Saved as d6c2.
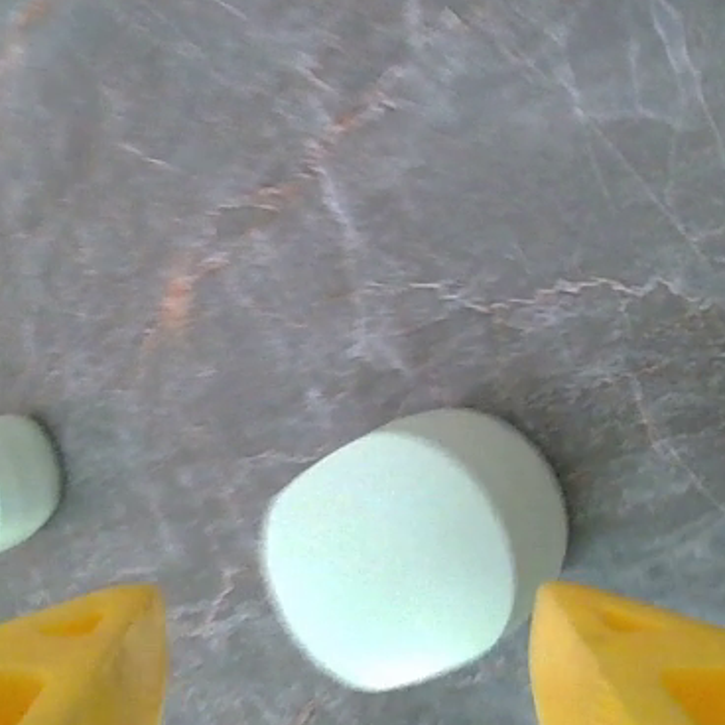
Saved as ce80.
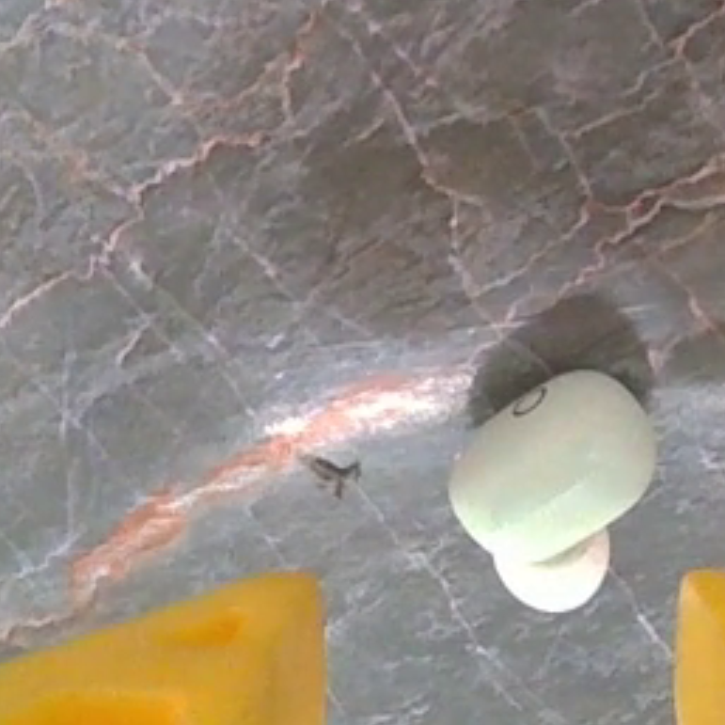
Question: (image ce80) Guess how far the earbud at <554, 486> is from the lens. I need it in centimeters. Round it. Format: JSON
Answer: {"estimate_cm": 11}

